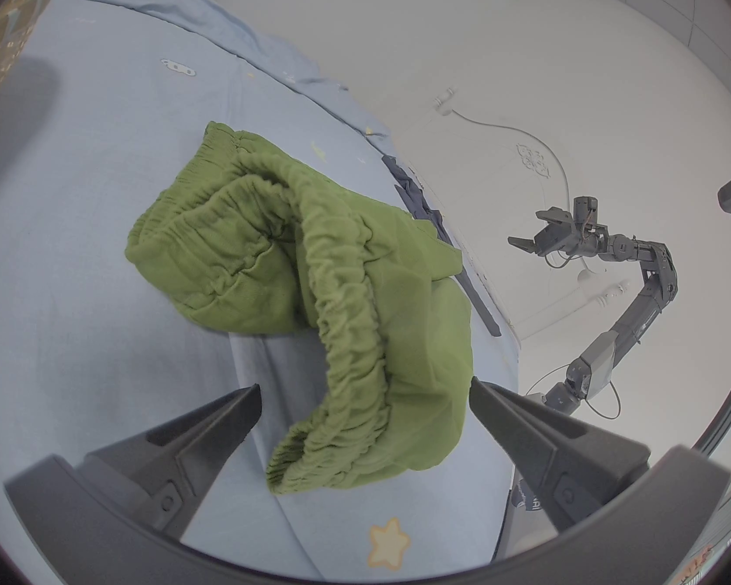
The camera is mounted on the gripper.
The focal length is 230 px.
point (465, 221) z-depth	1032mm.
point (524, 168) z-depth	842mm.
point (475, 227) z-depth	1005mm.
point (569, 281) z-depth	757mm.
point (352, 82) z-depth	1254mm.
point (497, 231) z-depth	944mm.
